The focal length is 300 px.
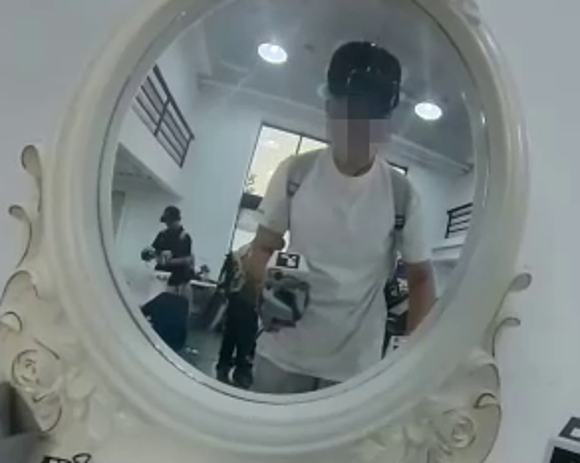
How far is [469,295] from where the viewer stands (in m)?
0.304

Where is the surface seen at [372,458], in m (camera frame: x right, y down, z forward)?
(0.088, 0.267, 0.280)

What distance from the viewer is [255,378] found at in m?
0.322

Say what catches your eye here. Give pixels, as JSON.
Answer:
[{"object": "round mirror", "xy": [302, 181]}]

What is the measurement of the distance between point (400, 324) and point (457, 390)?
4.52 inches

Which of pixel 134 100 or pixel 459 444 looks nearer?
pixel 459 444

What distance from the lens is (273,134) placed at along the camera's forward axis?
37.2cm

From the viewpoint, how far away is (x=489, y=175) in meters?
0.349

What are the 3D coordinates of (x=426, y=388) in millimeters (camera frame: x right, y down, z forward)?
(152, 175, 285)

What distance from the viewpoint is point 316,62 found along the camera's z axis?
1.263ft

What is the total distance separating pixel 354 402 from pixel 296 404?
0.067 metres

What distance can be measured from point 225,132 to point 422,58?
0.277 meters

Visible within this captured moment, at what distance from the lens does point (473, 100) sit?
379 millimetres

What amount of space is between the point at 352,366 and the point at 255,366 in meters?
0.116

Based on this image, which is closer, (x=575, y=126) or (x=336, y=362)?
(x=336, y=362)

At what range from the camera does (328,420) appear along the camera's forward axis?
279 millimetres

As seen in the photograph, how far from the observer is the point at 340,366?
1.071 feet

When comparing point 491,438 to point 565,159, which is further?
point 565,159
